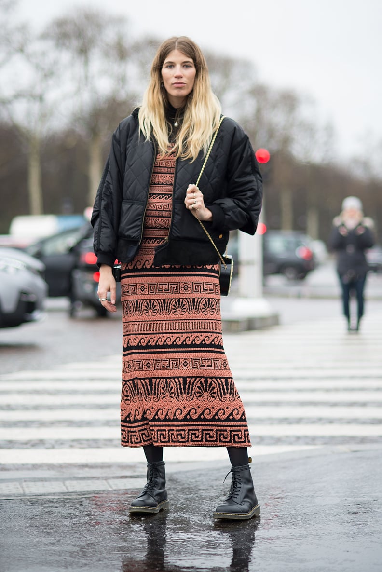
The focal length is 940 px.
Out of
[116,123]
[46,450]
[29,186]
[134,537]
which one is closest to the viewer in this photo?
[134,537]

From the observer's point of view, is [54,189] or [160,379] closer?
[160,379]

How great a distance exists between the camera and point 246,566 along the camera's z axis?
3.14 meters

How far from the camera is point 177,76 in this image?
12.8 ft

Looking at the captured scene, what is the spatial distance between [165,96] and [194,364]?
116 cm

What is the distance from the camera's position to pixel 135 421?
386cm

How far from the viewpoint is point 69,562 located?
3180mm

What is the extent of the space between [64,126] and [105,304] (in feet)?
131

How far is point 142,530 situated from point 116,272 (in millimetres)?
1065

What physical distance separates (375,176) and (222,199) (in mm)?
69807

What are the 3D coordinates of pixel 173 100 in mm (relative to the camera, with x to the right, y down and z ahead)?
(-75, -792, 3990)

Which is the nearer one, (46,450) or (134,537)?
(134,537)

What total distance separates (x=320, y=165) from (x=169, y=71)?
6396 cm

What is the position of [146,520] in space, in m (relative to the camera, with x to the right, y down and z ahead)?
(-0.18, 0.94, 3.75)

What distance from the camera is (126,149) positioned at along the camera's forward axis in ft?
12.9

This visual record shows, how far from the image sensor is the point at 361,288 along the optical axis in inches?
487

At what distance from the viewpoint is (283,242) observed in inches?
1294

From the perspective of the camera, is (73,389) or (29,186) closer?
(73,389)

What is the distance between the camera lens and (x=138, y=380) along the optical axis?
3857 mm

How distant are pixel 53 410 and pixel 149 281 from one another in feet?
10.3

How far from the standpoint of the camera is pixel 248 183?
3939 millimetres

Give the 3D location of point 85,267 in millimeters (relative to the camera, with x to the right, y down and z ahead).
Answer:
(-1755, -301, 15602)

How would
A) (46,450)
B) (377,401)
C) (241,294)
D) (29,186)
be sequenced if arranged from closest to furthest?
(46,450) → (377,401) → (241,294) → (29,186)
